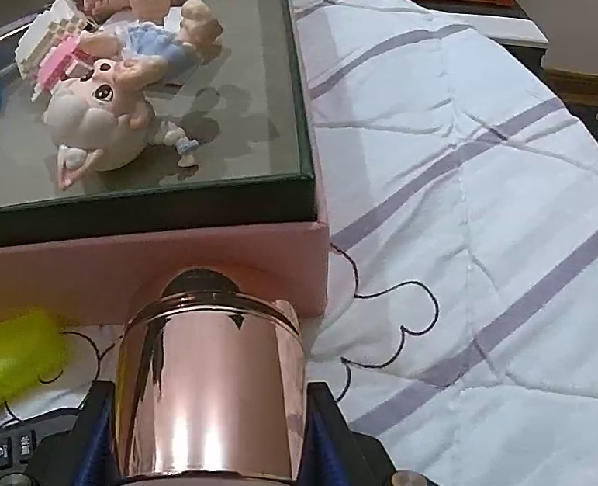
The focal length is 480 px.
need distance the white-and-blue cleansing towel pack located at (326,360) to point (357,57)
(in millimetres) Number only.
white-and-blue cleansing towel pack not visible
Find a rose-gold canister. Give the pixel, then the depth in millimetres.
(209,388), 86 mm
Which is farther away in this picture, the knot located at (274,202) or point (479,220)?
no knot visible
